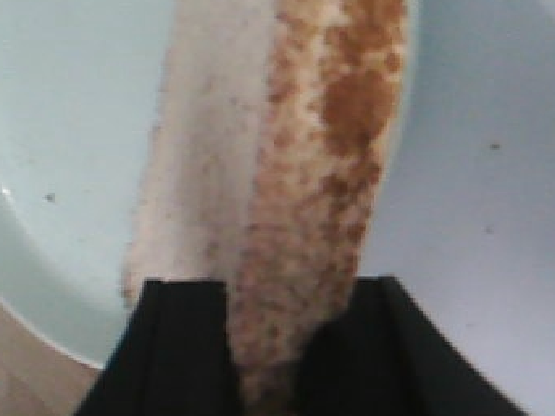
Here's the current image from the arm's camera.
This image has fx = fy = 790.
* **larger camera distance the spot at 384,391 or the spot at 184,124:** spot at 184,124
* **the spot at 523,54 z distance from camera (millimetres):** 161
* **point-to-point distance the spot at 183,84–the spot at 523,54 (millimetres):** 71
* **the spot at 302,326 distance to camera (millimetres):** 94
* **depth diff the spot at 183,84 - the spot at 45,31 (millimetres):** -77
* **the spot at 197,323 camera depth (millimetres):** 97
